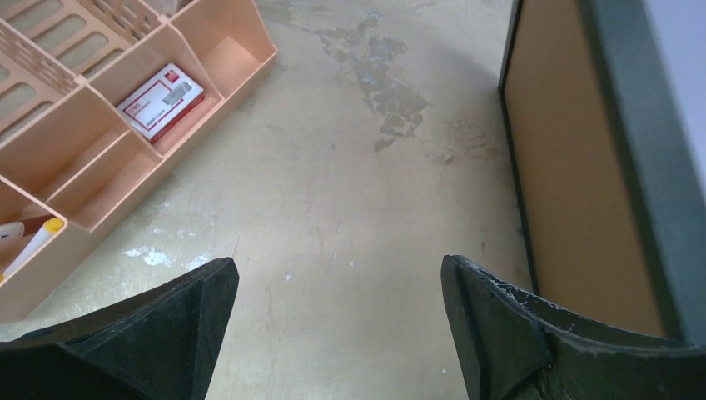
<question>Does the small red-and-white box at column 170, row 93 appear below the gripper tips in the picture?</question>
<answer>no</answer>
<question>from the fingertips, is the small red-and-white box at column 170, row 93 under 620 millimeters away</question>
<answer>yes</answer>
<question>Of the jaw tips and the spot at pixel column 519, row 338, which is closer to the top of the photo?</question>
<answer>the jaw tips</answer>
